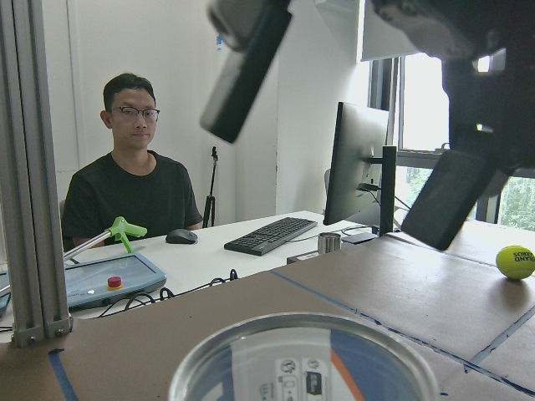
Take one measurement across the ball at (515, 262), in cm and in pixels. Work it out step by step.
Real size ≈ 6.4 cm
Edge pixels: (515, 246), (515, 279)
Apparent size = 279 − 246 = 33 px
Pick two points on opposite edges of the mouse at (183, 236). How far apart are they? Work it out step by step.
Real size ≈ 9.9 cm
Edge pixels: (166, 236), (196, 236)
Apparent size = 196 − 166 = 30 px
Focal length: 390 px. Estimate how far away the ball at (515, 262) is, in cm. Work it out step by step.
Depth = focal length × real size / apparent size = 390 × 6.4 / 33 = 75.6 cm
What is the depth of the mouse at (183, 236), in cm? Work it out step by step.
Depth = focal length × real size / apparent size = 390 × 9.9 / 30 = 128.7 cm
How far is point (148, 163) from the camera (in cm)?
144.6
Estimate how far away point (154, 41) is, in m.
2.496
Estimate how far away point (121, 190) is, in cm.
136.1
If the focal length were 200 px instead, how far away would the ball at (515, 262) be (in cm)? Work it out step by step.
Depth = focal length × real size / apparent size = 200 × 6.4 / 33 = 38.8 cm
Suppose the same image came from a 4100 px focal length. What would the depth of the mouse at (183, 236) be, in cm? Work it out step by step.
Depth = focal length × real size / apparent size = 4100 × 9.9 / 30 = 1353.0 cm
